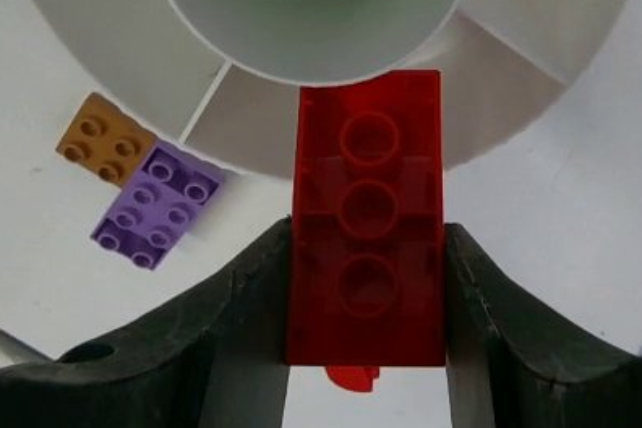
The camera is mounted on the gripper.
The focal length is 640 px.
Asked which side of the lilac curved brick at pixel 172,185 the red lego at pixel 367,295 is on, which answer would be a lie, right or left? left
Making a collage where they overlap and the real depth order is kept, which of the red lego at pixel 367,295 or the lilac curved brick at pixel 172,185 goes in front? the red lego
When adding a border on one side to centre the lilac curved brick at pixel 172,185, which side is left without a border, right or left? right
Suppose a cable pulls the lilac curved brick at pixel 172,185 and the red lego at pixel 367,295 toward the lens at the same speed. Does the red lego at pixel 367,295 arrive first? yes
